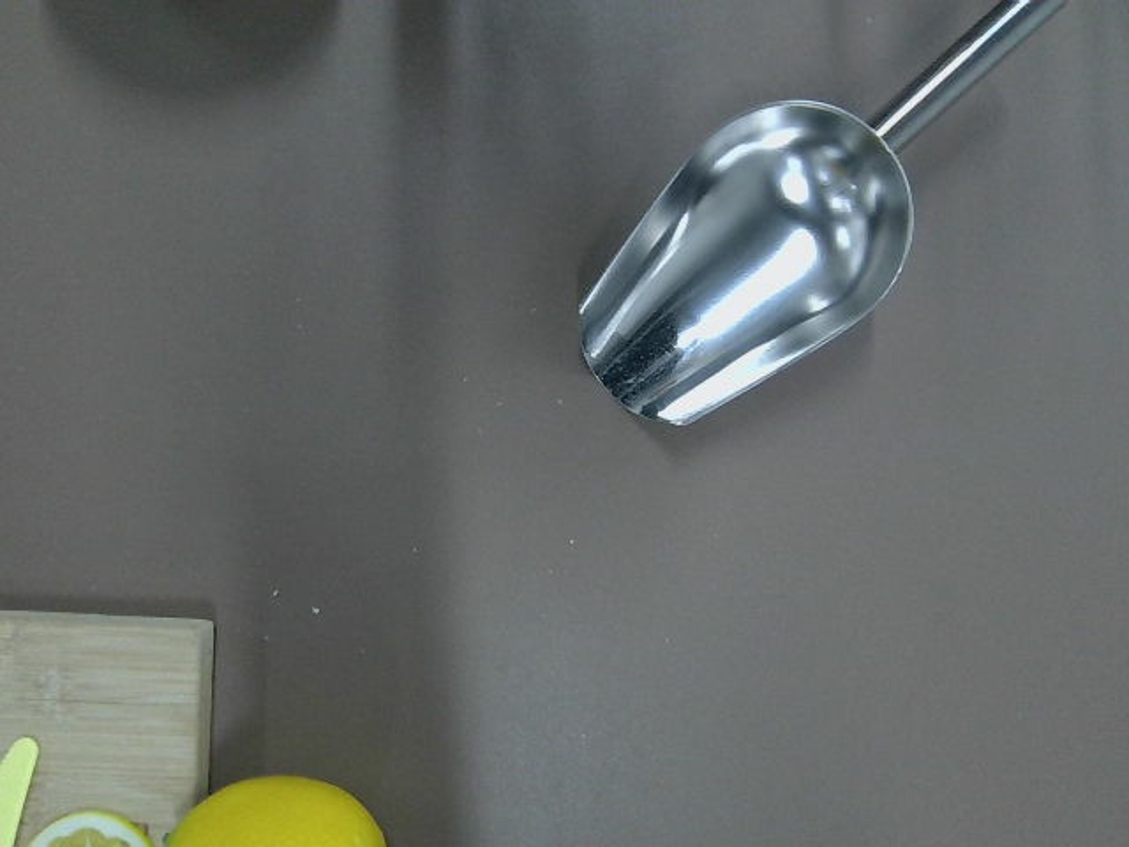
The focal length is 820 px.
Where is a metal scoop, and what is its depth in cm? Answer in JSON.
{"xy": [773, 242], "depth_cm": 34.9}
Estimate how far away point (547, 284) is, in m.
0.37
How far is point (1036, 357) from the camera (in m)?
0.37
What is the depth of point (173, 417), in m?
0.37
